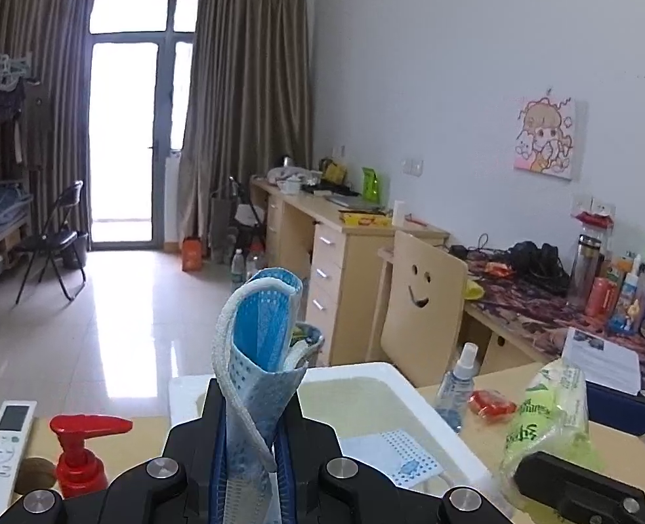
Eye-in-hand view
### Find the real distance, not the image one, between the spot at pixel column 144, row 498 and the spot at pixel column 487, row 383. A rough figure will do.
66 cm

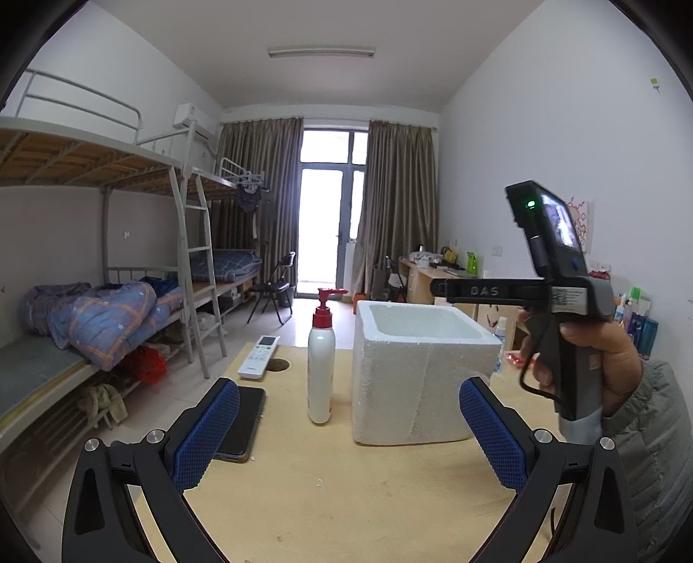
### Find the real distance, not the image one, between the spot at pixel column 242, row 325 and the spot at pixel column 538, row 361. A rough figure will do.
286 cm

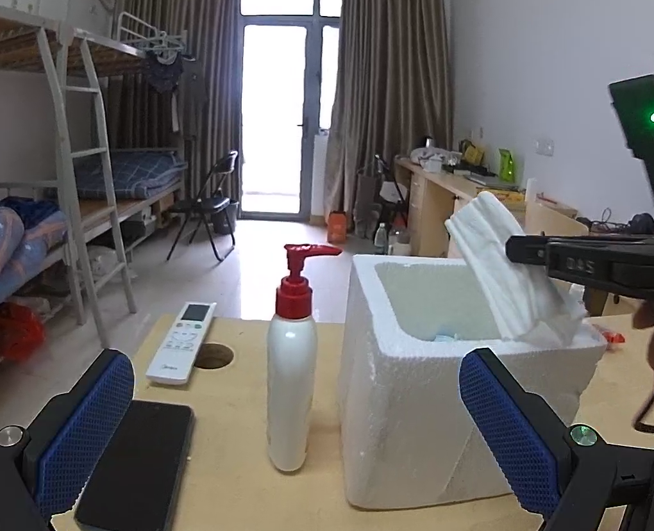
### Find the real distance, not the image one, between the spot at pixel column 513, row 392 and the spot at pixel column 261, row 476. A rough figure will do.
29 cm

